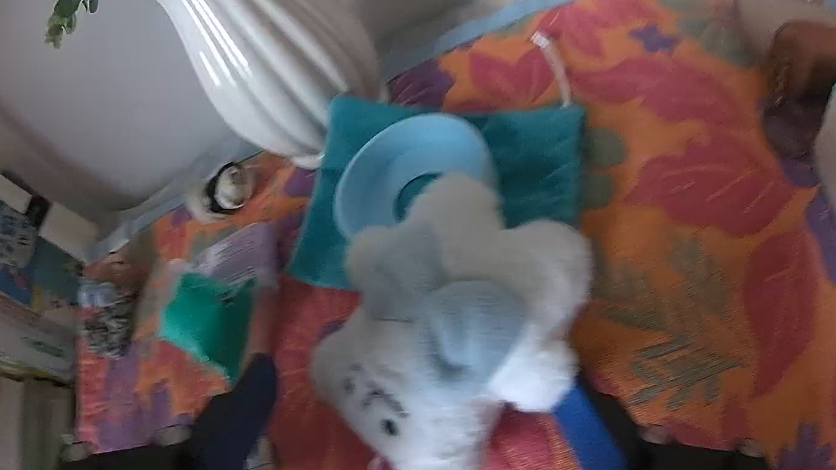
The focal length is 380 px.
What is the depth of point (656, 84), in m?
0.136
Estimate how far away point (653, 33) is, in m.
0.146
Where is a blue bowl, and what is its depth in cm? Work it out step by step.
Pixel: (410, 171)
Edges: (332, 200), (482, 136)
Size in the image = √((482 - 332)² + (200 - 136)²) = 163 px
Real size ≈ 6.9 cm
Depth = focal length × real size / size in the image = 380 × 6.9 / 163 = 16.1 cm
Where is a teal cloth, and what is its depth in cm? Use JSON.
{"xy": [538, 153], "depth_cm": 14.0}
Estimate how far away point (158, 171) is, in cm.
34.0
